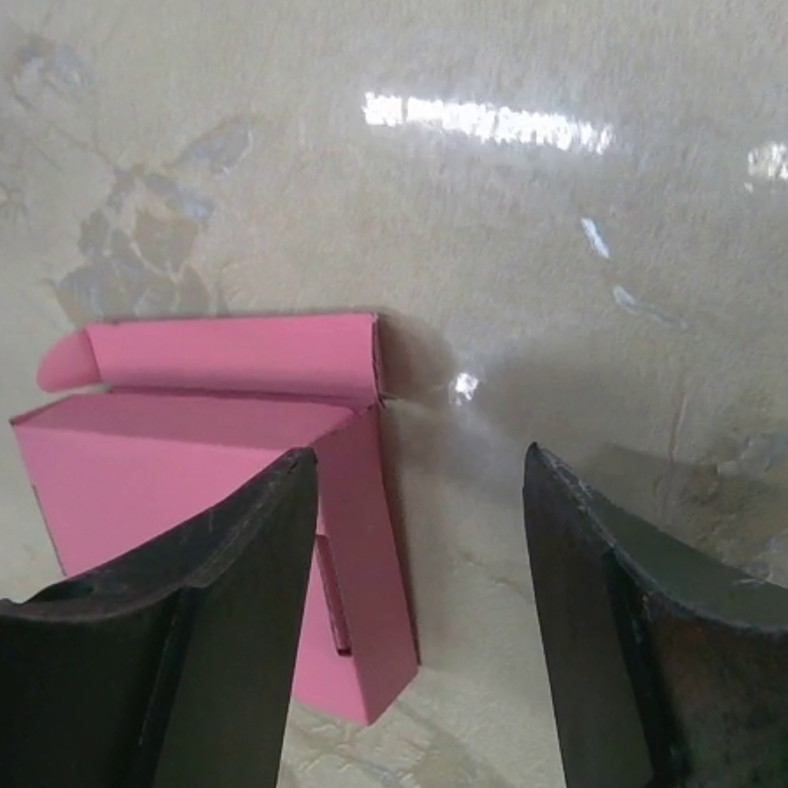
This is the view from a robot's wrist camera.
The pink paper box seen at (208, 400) lies ahead of the gripper tips, along the gripper axis, by 0.045 m.
To reach the pink paper box, the hand has to go left.
